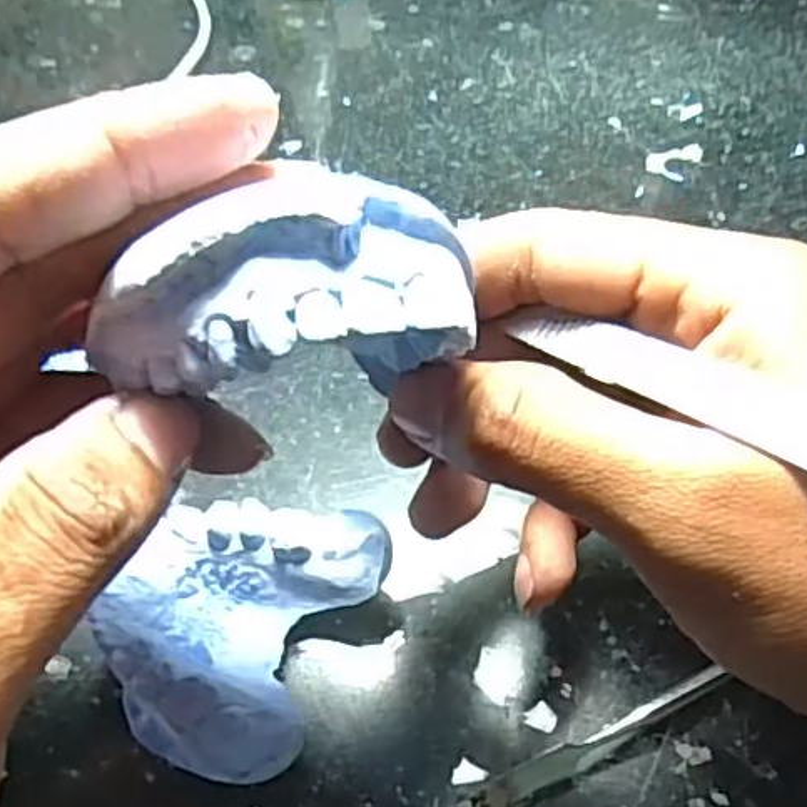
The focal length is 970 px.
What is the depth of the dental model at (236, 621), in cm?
22.2
